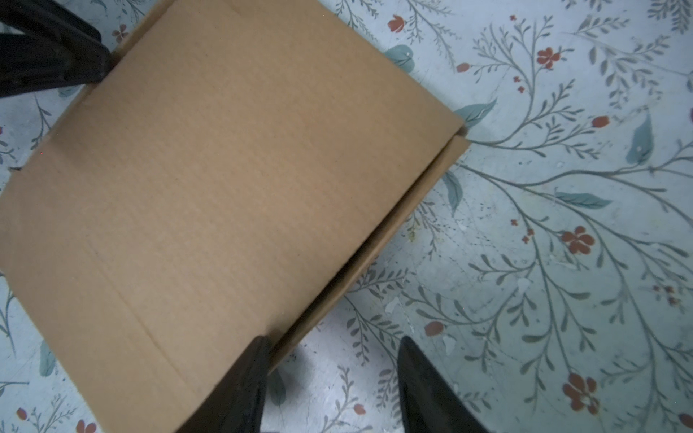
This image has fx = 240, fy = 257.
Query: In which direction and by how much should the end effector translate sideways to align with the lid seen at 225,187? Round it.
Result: From here, 5cm left.
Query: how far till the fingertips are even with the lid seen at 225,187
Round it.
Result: 4cm along the approach axis.
